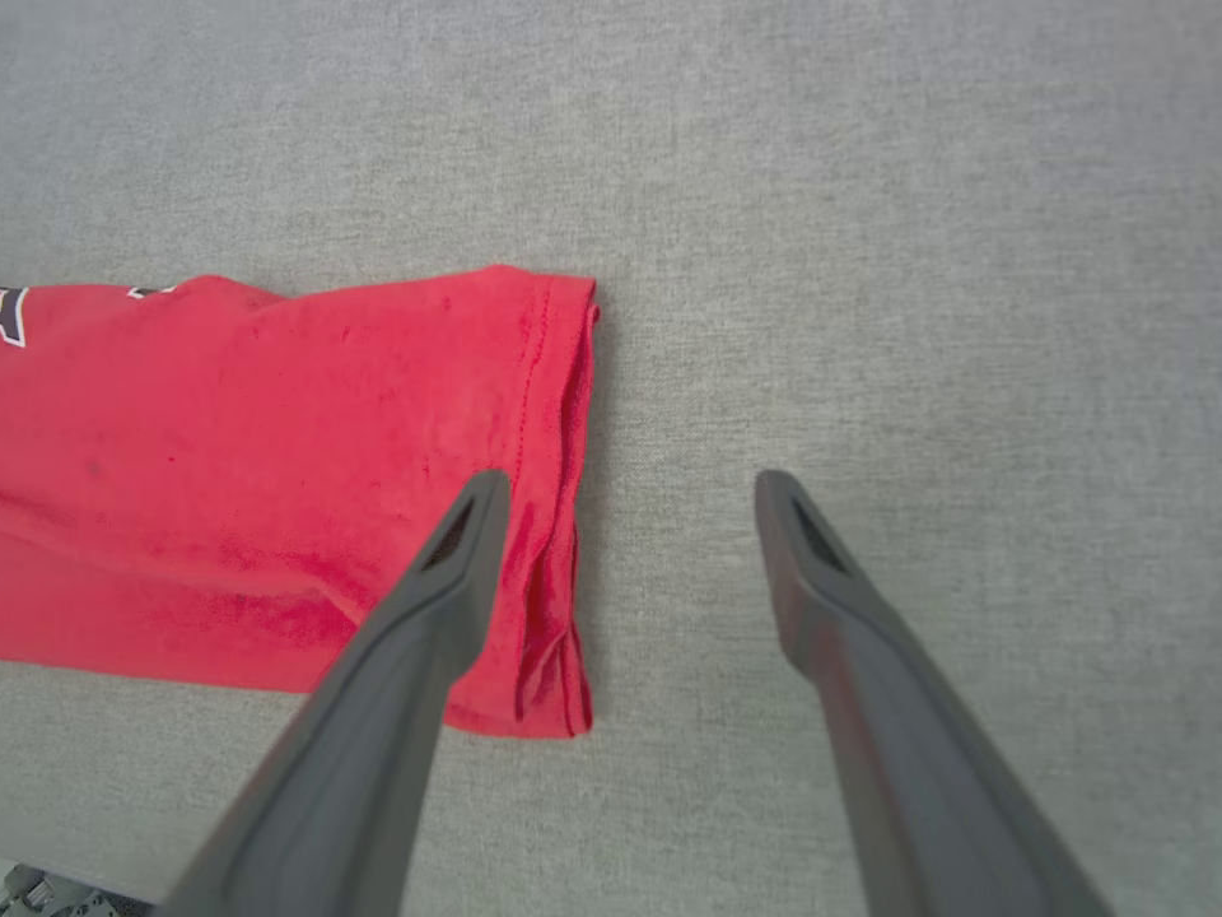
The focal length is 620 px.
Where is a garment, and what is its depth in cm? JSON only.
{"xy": [231, 470], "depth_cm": 19.6}
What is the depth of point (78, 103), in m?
0.27
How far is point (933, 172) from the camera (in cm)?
17.6
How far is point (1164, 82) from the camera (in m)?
0.17
